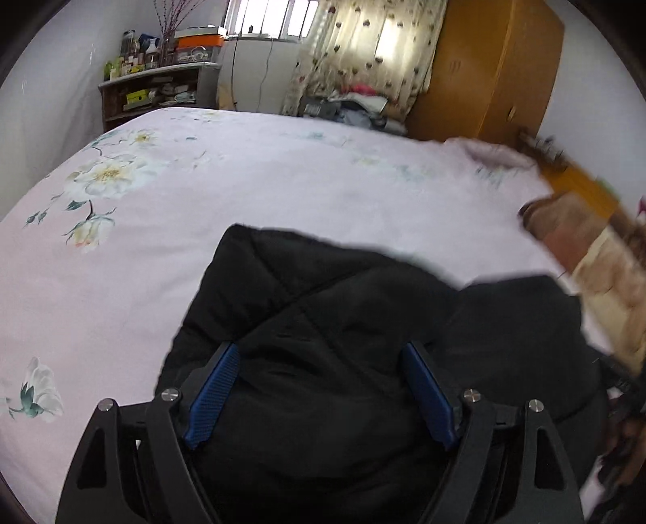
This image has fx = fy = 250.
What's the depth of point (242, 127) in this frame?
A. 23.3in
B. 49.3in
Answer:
A
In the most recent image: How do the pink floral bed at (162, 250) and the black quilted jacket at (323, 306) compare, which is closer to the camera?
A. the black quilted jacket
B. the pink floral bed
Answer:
A
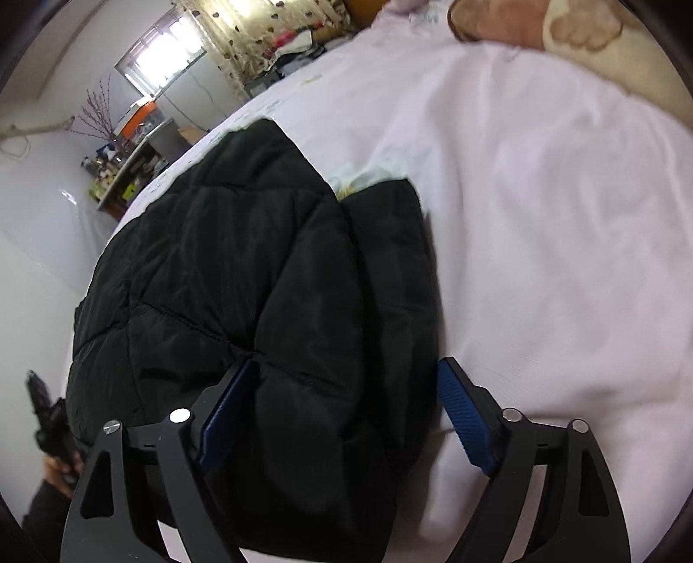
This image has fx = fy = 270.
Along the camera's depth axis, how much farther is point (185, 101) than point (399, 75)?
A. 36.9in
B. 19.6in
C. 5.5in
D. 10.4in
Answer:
A
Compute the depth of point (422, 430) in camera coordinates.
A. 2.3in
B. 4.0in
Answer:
B
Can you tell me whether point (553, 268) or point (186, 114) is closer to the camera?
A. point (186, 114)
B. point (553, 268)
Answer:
B
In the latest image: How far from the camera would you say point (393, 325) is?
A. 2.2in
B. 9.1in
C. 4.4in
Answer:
C
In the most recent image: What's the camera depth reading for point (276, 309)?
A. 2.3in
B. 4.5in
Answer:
B
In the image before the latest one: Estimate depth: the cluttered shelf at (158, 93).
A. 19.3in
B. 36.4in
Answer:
B
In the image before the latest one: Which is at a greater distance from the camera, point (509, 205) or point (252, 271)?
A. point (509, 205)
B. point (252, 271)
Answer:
A
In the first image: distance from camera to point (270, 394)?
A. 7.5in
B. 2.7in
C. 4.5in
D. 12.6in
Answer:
C
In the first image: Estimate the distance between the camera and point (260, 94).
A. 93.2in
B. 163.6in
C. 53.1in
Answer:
C
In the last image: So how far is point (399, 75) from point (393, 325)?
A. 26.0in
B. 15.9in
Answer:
B
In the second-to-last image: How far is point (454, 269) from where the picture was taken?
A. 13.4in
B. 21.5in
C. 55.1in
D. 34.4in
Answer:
A
